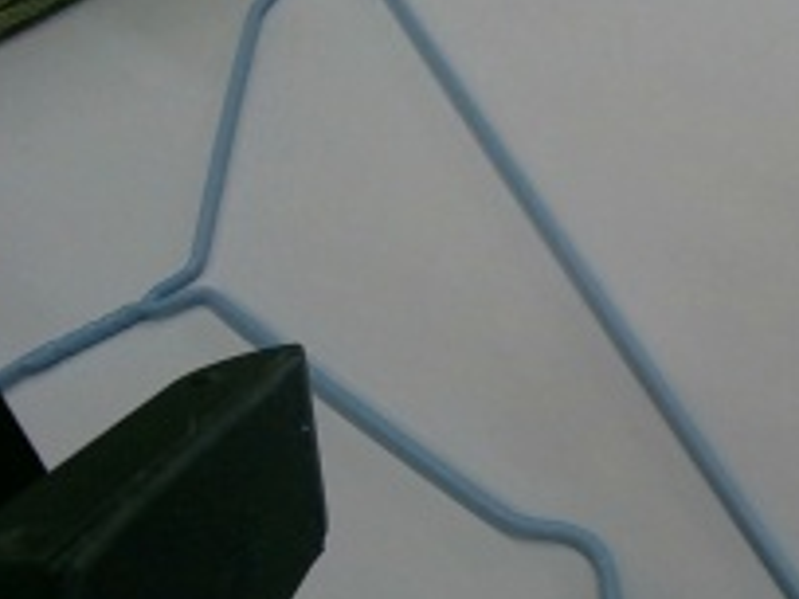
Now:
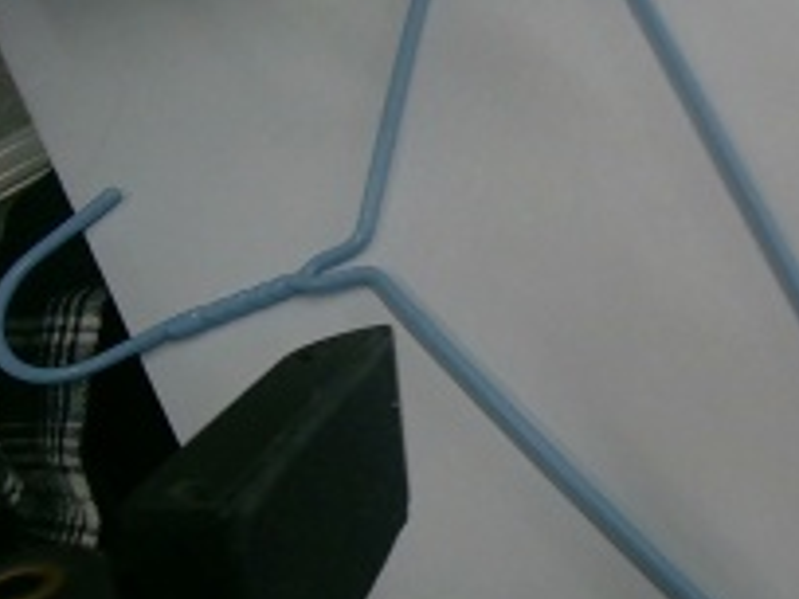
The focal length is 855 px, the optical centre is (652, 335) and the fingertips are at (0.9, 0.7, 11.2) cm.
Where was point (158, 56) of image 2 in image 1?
[9, 146]
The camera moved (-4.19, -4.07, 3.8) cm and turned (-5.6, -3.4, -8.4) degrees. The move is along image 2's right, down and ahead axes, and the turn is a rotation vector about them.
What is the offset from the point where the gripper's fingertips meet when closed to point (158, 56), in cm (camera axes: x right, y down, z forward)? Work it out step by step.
Match in image 1: (9, 146)
Lens distortion: small
Corrected for the turn = (9, 146) rotated by (5.6, 3.4, 8.4) degrees = (106, -22)
Shift in y = -22 − 56 = -78 px
Pixels from centre = -22 − 335 = -357 px
Depth = (focal length × move down − pixels from centre × move ahead) ÷ shift = (855 × (-4.07) − (-357) × 3.8) ÷ (-78) = (-3479.85 − (-1356.6)) ÷ (-78) = -2123.25 ÷ (-78) = 27.2 cm
Right of the camera ≈ -15.9 cm
Down from the camera ≈ -9.0 cm
Offset = (right, down, depth) − fingertips = (-15.9, -9.0, 27.2) − (0.9, 0.7, 11.2) = (-16.8, -9.7, 16.0) cm
If I closed now, would that point be between the fingertips? no
